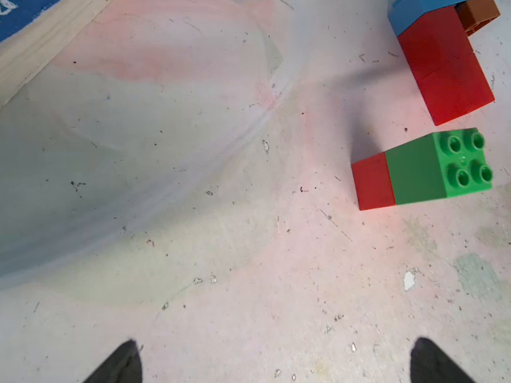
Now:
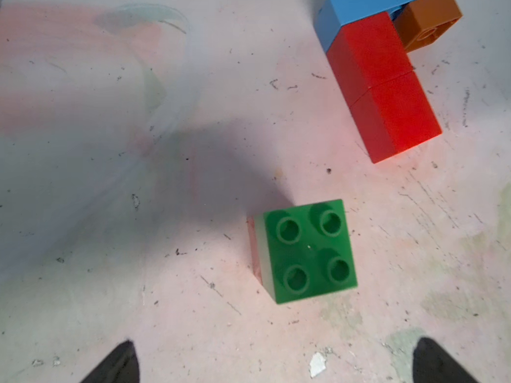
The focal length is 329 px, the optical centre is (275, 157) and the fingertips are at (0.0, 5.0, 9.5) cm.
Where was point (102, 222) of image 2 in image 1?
[241, 162]
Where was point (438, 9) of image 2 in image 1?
[484, 8]
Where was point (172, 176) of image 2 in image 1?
[293, 126]
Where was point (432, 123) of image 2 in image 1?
[487, 93]
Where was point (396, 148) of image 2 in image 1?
[456, 113]
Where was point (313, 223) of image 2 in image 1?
[466, 141]
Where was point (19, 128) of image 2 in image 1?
[165, 77]
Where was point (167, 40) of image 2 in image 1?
[279, 13]
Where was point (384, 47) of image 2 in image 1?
[453, 32]
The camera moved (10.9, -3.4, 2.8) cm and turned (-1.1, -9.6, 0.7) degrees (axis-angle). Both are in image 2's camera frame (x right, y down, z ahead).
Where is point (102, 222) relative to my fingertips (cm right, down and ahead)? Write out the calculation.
Same point in image 1: (241, 162)
Lens distortion: small
Without the rotation = (241, 162) rotated by (1.1, 9.6, -0.7) degrees = (296, 156)
Parallax in x = 296 - 102 = 194 px
Pixels from centre = 296 - 275 = 21 px
Depth = (focal length · move right - pixels from centre · move ahead) / parallax = (329 · 10.9 - 21 · 2.8) / 194 = (3586.1 - 58.8) / 194 = 3527.3 / 194 = 18.2 cm
Right of the camera ≈ -9.5 cm
Down from the camera ≈ 3.3 cm
Offset = (right, down, depth) - fingertips = (-9.5, 3.3, 18.2) - (0.0, 5.0, 9.5) = (-9.5, -1.7, 8.7) cm
Is that point where the fingertips would close? no
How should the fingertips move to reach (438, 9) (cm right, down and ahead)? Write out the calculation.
Same point in image 1: (484, 8)
Lens distortion: small
Without the rotation = (484, 8) rotated by (1.1, 9.6, -0.7) degrees = (572, -24)
Parallax in x = 572 - 438 = 134 px
Pixels from centre = 572 - 275 = 297 px
Depth = (focal length · move right - pixels from centre · move ahead) / parallax = (329 · 10.9 - 297 · 2.8) / 134 = (3586.1 - 831.6) / 134 = 2754.5 / 134 = 20.6 cm
Right of the camera ≈ 10.2 cm
Down from the camera ≈ -8.7 cm
Offset = (right, down, depth) - fingertips = (10.2, -8.7, 20.6) - (0.0, 5.0, 9.5) = (10.2, -13.7, 11.1) cm
Is that point where the fingertips would close? no
